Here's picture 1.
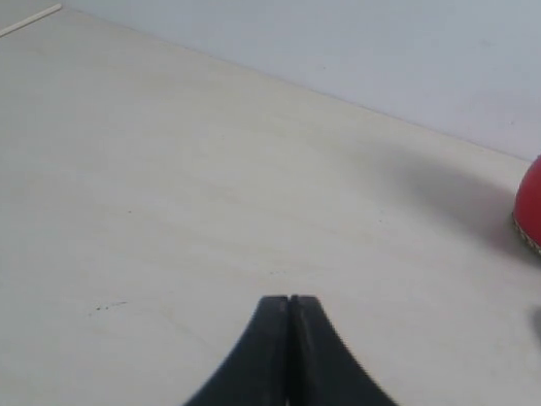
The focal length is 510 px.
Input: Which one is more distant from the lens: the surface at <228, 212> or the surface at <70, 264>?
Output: Comparing the surface at <70, 264> and the surface at <228, 212>, the more distant object is the surface at <228, 212>.
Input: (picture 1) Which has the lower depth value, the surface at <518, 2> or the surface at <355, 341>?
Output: Out of the surface at <518, 2> and the surface at <355, 341>, closest to the camera is the surface at <355, 341>.
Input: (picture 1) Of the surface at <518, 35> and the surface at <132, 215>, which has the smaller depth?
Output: Of the surface at <518, 35> and the surface at <132, 215>, the lower depth value goes to the surface at <132, 215>.
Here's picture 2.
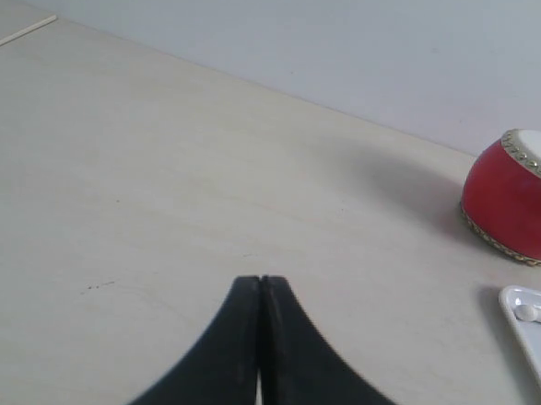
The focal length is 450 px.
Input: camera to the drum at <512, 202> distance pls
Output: Seen from the camera, the drum at <512, 202> lies at a depth of 18.3 inches.
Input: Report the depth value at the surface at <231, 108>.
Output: The surface at <231, 108> has a depth from the camera of 22.9 inches.
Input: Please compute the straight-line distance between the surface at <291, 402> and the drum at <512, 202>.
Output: In the real scene, the surface at <291, 402> and the drum at <512, 202> are separated by 18.4 inches, point to point.
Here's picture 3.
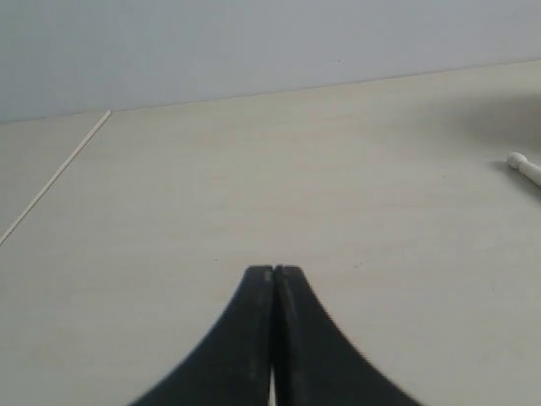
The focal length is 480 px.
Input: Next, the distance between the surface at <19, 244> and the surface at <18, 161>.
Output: The estimated distance from the surface at <18, 161> to the surface at <19, 244> is 7.8 inches.
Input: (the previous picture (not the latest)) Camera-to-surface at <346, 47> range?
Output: In camera coordinates, the surface at <346, 47> has a depth of 24.0 inches.
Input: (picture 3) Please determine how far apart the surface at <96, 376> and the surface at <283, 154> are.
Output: The surface at <96, 376> and the surface at <283, 154> are 11.5 inches apart.
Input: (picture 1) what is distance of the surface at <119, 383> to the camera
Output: Judging by eye, the surface at <119, 383> is 11.2 inches from the camera.
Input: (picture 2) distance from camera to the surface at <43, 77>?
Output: From where the picture was taken, the surface at <43, 77> is about 19.9 inches away.
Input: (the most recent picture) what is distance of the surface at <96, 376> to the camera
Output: The range from the camera to the surface at <96, 376> is 13.5 inches.
